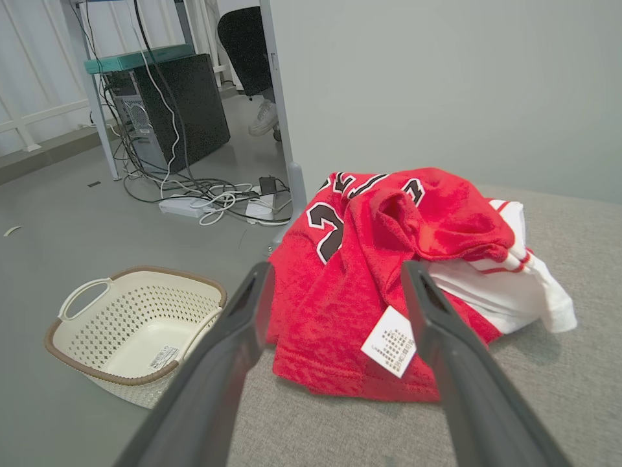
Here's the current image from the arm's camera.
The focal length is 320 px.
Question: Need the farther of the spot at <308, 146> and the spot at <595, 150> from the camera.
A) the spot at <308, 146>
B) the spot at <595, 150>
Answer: A

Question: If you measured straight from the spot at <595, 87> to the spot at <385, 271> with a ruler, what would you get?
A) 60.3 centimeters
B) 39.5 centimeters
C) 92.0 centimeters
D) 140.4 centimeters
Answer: A

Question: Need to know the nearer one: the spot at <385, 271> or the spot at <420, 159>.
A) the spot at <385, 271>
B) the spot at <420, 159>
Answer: A

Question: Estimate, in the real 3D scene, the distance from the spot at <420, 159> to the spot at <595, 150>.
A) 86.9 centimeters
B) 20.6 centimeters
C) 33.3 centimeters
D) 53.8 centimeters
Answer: C

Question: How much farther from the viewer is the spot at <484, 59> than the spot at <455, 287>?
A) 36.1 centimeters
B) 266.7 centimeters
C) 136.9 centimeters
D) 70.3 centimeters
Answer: A

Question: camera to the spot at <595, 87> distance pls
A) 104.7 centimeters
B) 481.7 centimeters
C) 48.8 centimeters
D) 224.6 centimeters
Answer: C

